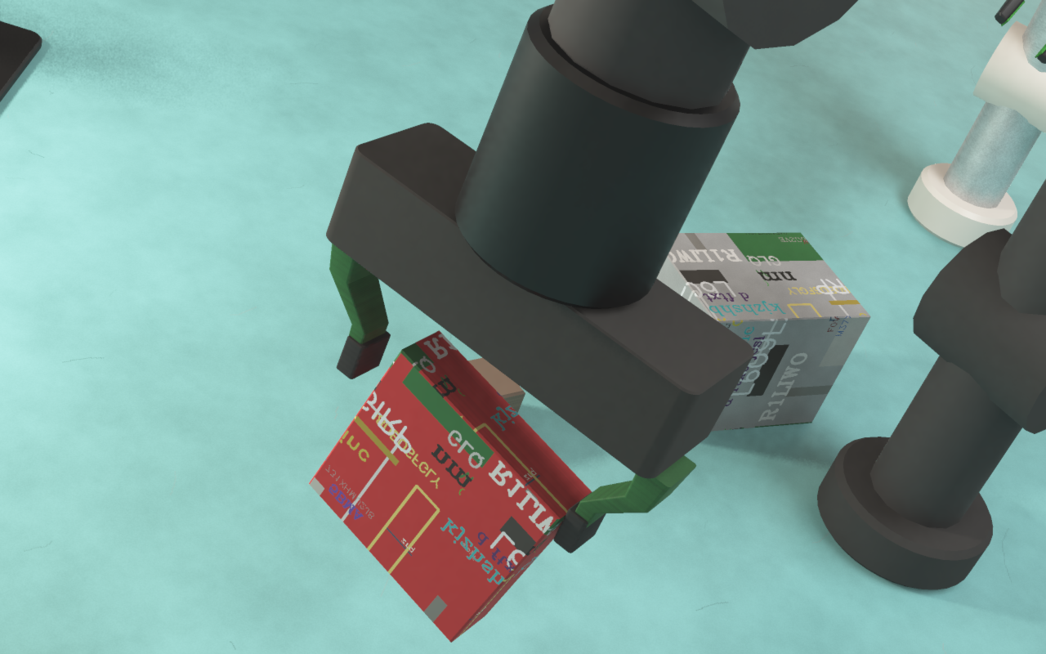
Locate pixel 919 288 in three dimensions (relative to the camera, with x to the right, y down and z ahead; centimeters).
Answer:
(32.1, -3.1, 124.7)

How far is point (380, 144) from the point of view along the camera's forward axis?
21.88 inches

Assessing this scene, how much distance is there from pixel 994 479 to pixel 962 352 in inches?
8.78

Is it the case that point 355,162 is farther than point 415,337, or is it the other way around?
point 415,337

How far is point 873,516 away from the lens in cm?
93.8

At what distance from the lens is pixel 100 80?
3.671 ft

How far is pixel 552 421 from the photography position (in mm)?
972

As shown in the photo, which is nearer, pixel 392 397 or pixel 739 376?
pixel 739 376

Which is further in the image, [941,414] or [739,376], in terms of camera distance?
[941,414]

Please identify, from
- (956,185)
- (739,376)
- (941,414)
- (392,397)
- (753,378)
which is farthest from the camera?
(956,185)

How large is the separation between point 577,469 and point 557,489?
37.3 cm

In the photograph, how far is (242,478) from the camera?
85.1 centimetres

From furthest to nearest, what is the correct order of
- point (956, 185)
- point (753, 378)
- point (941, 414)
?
1. point (956, 185)
2. point (753, 378)
3. point (941, 414)

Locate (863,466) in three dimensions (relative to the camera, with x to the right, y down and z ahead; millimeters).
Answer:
(215, 88, 975)

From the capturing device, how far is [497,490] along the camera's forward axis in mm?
573

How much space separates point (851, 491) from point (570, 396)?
0.471 m

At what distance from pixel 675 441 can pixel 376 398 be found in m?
0.134

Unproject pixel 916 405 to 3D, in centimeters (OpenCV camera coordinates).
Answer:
(23.7, 4.8, 93.0)

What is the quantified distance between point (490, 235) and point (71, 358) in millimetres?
453

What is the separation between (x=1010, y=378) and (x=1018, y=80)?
1.532ft

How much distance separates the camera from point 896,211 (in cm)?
134.1

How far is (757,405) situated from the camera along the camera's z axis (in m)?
1.014

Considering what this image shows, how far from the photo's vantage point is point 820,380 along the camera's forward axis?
102.5 centimetres
